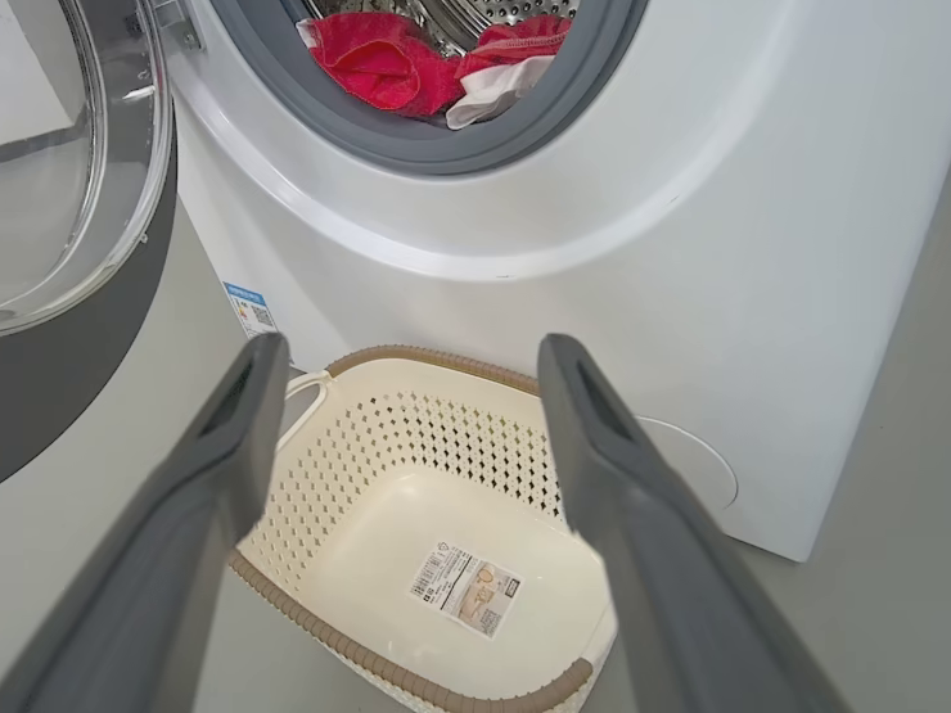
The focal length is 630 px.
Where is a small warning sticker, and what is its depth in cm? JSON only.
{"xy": [464, 586], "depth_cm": 53.5}
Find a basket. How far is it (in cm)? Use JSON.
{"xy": [413, 550], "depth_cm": 57.3}
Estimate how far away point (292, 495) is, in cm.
55.3
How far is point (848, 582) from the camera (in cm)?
47.2
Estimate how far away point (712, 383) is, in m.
0.41
